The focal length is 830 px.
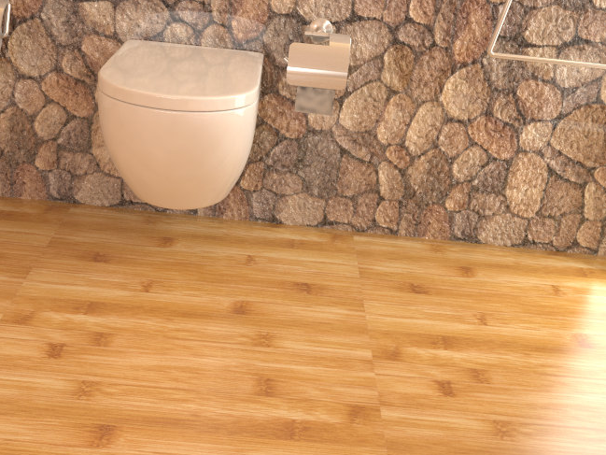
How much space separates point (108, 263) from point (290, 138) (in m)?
0.61

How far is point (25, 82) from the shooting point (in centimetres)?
225

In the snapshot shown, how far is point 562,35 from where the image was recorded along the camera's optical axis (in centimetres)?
221

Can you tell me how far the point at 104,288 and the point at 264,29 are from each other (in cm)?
80

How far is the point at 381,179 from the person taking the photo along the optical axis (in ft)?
7.79

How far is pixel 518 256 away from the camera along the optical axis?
2446mm

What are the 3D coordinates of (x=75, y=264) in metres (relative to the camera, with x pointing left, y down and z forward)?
(0.58, 0.10, 2.09)

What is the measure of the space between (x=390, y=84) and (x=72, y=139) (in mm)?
902

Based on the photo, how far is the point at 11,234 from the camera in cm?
220

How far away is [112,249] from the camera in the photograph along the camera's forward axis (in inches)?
86.0

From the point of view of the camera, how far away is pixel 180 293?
79.3 inches

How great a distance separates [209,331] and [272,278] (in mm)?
314

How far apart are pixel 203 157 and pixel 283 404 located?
577mm

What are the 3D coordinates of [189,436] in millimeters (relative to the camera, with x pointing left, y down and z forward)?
(212, 389, 1532)

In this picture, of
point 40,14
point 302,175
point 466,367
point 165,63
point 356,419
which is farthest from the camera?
point 302,175

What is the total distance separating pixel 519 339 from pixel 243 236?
0.81 metres

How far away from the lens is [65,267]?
207 cm

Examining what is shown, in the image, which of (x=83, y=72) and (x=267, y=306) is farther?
(x=83, y=72)

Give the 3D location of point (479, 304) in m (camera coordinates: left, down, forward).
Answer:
(-0.45, 0.20, 2.15)

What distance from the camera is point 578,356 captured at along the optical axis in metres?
1.97

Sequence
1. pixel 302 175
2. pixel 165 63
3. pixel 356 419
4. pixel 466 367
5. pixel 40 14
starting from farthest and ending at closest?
pixel 302 175
pixel 40 14
pixel 165 63
pixel 466 367
pixel 356 419

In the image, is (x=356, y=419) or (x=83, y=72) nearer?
(x=356, y=419)

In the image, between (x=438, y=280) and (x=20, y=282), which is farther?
(x=438, y=280)
